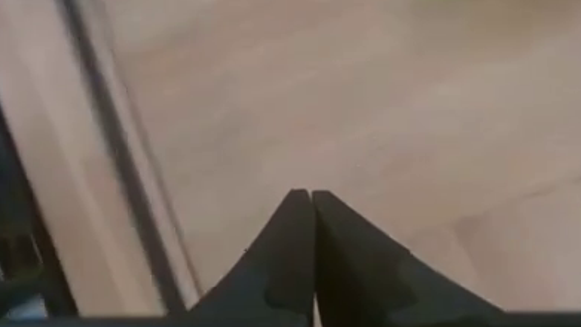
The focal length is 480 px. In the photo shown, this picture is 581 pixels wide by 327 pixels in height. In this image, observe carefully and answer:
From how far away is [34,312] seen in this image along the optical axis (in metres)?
0.436

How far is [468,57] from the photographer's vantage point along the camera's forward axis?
229 mm

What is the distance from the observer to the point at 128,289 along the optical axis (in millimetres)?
437

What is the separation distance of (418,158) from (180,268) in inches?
5.43

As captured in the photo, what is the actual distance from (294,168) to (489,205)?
0.308 feet

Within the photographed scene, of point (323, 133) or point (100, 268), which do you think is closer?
point (323, 133)

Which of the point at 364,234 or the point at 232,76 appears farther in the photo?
the point at 232,76

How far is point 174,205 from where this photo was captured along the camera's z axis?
0.873ft

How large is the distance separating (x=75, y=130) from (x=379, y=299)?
44.1 centimetres

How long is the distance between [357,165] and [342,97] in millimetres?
35

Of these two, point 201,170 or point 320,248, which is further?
point 201,170

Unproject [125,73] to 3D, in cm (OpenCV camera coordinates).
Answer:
(-9.5, -5.2, 27.1)

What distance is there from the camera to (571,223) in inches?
13.90

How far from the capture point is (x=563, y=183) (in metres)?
0.223

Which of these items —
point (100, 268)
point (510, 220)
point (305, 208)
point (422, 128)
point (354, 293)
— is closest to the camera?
point (354, 293)

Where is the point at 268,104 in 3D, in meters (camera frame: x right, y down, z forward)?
(-0.012, -0.031, 0.252)

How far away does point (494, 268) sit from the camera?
0.366m

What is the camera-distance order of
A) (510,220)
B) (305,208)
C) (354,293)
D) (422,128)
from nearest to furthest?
1. (354,293)
2. (305,208)
3. (422,128)
4. (510,220)

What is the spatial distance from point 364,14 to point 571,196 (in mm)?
221

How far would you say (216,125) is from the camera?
0.849 ft

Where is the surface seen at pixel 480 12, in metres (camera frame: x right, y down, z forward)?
(0.089, -0.071, 0.227)

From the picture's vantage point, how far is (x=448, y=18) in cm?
23.0

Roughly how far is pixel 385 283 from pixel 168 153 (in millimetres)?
216
